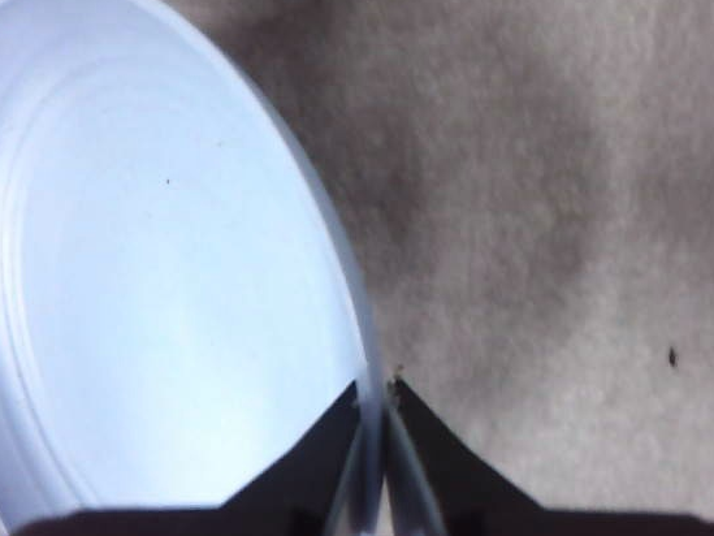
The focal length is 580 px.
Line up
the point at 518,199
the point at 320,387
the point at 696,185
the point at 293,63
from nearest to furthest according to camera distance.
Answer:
the point at 320,387
the point at 696,185
the point at 518,199
the point at 293,63

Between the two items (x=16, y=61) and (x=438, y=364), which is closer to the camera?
(x=16, y=61)

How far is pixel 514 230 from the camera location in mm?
200

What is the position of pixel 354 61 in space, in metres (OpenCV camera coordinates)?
(-0.001, -0.079, 0.227)

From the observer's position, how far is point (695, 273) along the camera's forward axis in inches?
6.92

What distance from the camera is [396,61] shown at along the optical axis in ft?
0.72

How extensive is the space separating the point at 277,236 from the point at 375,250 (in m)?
0.07

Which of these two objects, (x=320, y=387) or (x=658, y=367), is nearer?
(x=320, y=387)

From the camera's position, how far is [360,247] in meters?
0.23

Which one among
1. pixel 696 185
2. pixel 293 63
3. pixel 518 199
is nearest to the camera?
pixel 696 185

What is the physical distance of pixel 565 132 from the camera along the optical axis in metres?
0.19

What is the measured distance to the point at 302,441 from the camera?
0.324 feet

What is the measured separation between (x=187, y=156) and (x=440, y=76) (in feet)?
0.32

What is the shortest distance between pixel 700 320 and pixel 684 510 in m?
0.06

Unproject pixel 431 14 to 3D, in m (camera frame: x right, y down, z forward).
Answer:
(0.027, -0.091, 0.214)

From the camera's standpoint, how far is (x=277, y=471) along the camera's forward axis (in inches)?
3.51

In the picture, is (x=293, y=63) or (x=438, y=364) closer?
(x=438, y=364)

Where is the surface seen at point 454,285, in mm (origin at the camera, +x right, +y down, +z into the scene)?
(35, 6, 209)

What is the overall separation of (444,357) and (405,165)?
7.2 cm

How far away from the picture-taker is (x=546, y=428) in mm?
194

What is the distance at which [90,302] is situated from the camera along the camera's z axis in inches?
8.36

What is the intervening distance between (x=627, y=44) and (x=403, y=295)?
11.1 cm

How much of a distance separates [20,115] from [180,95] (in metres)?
0.07
